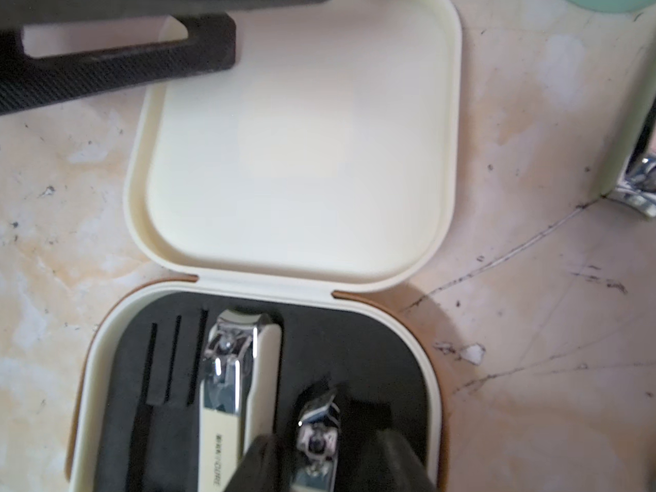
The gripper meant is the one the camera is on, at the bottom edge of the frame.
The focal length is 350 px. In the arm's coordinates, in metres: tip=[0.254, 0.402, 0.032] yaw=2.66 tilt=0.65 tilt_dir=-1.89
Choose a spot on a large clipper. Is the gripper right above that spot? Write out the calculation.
Large clipper: pixel (236, 386)
Where the gripper would land: (322, 463)
Gap right in the picture ≈ -0.024 m
Gap up in the picture ≈ 0.020 m
Picture right, in the arm's axes = (cos(yaw), sin(yaw)) = (cos(2.66), sin(2.66)) = (-0.886, 0.463)
Picture up, in the arm's axes = (-sin(yaw), cos(yaw)) = (-0.463, -0.886)
Move = gap right × picture right + gap up × picture up = -0.024 × (-0.886, 0.463) + 0.020 × (-0.463, -0.886) = (0.012, -0.029) m
Goal = tip + move = (0.254, 0.402) + (0.012, -0.029) = (0.266, 0.373) m
Length of the move = √(0.012² + (-0.029)²) = 0.031 m
Lined up (within 0.02 m)? 0.031 ≥ 0.02, so no
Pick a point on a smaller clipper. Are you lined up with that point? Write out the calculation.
Smaller clipper: pixel (316, 445)
Where the gripper would land: (322, 463)
Gap right in the picture ≈ -0.001 m
Gap up in the picture ≈ 0.005 m
Picture right, in the arm's axes = (cos(yaw), sin(yaw)) = (cos(2.66), sin(2.66)) = (-0.886, 0.463)
Picture up, in the arm's axes = (-sin(yaw), cos(yaw)) = (-0.463, -0.886)
Move = gap right × picture right + gap up × picture up = -0.001 × (-0.886, 0.463) + 0.005 × (-0.463, -0.886) = (-0.001, -0.005) m
Goal = tip + move = (0.254, 0.402) + (-0.001, -0.005) = (0.253, 0.397) m
Length of the move = √((-0.001)² + (-0.005)²) = 0.005 m
Lined up (within 0.02 m)? 0.005 < 0.02, so yes
